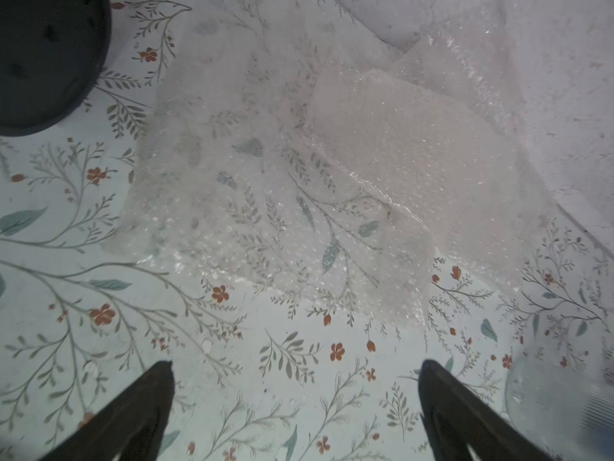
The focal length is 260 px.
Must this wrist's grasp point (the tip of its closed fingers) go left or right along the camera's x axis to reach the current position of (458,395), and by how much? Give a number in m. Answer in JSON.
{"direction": "right", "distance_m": 0.044}

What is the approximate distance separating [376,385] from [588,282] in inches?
13.65

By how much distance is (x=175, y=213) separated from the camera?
0.224 metres

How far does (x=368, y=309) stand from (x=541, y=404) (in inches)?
9.06

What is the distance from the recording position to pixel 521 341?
316 mm

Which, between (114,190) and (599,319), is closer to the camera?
(114,190)

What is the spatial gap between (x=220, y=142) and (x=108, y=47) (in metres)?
0.120

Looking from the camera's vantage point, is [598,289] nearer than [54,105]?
No

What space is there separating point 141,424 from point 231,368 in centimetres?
16.1

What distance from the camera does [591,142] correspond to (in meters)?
0.321

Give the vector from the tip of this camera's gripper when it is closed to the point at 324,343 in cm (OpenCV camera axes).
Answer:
(1.7, 5.2, 15.3)

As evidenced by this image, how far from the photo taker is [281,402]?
23.2 cm

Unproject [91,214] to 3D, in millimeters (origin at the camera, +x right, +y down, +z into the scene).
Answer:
(-175, -12, 207)

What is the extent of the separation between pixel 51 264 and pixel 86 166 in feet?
0.251

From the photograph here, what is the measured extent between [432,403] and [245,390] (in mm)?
184

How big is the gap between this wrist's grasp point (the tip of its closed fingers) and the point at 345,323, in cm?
17.0

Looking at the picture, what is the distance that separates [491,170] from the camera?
0.332m

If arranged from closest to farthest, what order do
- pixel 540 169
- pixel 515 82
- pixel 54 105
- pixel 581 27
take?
pixel 54 105 < pixel 581 27 < pixel 515 82 < pixel 540 169

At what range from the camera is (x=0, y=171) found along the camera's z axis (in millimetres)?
194

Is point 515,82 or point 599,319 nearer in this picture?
point 515,82

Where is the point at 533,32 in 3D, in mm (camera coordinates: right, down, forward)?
(229, -187, 260)

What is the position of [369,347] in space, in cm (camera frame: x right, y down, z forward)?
(6.3, 11.0, 26.1)

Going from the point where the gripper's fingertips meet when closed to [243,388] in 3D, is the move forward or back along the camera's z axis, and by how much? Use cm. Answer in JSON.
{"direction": "forward", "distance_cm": 12.9}

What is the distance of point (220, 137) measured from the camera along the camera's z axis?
0.240 metres

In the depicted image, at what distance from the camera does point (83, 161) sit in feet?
0.685

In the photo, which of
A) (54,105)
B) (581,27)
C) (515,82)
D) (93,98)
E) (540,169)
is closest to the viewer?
(54,105)

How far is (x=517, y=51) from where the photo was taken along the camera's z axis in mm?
278
